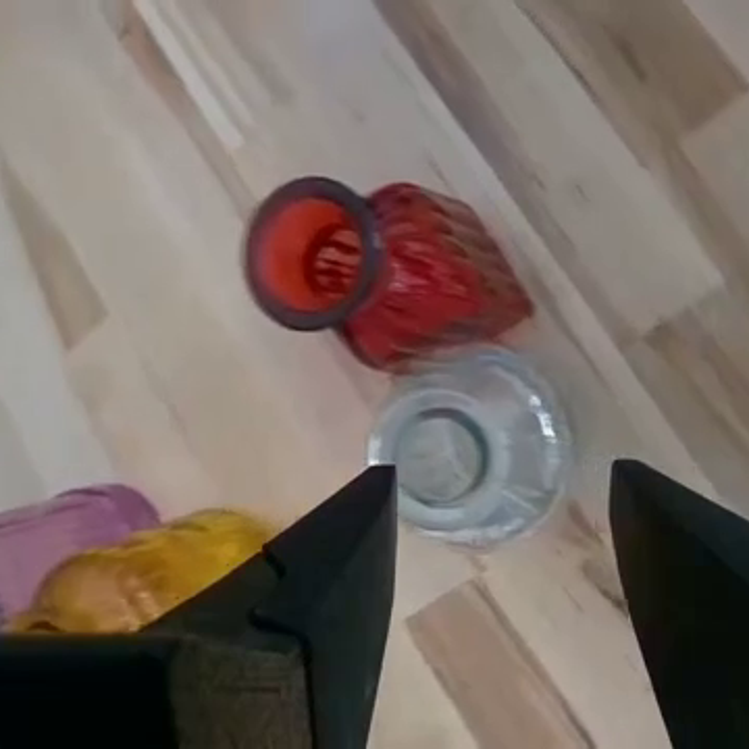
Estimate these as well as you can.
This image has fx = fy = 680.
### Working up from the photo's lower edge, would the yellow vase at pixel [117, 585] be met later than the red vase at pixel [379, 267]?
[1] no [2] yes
[1]

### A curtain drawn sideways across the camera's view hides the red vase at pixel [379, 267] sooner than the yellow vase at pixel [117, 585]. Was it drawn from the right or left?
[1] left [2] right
[2]

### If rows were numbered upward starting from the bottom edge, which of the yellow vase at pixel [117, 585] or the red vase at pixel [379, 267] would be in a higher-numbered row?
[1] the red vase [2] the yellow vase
[1]

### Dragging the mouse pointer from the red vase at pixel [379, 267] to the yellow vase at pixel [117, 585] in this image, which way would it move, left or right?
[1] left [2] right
[1]

